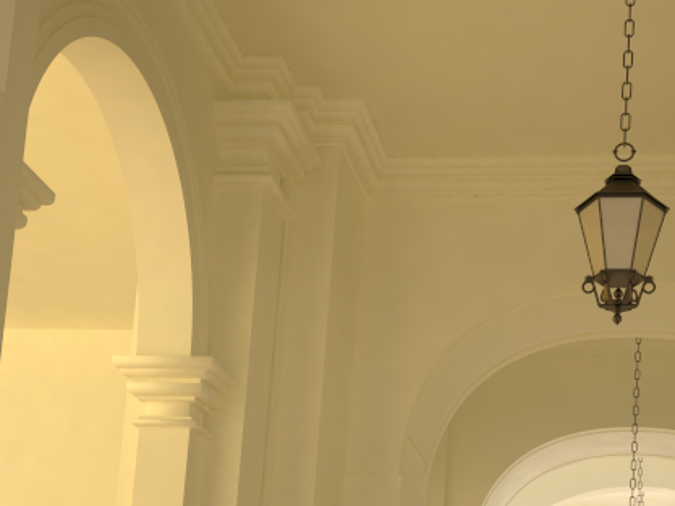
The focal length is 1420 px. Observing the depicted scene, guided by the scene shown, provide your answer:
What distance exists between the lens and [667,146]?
11316 millimetres

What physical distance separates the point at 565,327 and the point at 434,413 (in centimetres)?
137

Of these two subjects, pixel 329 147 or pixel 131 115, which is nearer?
pixel 131 115

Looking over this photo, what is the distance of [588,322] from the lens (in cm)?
1227

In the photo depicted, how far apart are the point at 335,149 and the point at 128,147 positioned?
227 cm

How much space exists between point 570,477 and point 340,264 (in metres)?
10.5

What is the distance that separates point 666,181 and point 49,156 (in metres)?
5.22

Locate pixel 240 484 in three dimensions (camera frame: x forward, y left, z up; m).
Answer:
(9.59, 0.67, -1.55)

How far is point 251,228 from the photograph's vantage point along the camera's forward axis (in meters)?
10.2

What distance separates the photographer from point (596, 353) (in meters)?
15.8

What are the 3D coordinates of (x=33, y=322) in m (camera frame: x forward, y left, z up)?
(17.17, 3.59, -0.84)

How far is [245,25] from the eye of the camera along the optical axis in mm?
10224

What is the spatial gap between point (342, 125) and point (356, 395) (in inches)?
82.6

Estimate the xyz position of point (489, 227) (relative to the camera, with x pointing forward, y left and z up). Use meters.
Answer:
(11.77, -1.24, 0.20)

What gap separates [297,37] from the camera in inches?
406

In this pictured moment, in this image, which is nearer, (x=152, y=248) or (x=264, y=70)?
(x=152, y=248)

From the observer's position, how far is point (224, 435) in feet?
31.8

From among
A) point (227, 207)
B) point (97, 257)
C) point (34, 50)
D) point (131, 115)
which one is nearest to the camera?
point (34, 50)

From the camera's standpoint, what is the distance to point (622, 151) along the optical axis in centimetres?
1146

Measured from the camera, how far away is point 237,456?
31.6ft

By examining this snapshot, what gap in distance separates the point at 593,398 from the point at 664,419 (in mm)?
820

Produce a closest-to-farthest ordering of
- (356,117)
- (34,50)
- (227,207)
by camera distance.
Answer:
1. (34,50)
2. (227,207)
3. (356,117)

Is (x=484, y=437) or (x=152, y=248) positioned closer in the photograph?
(x=152, y=248)
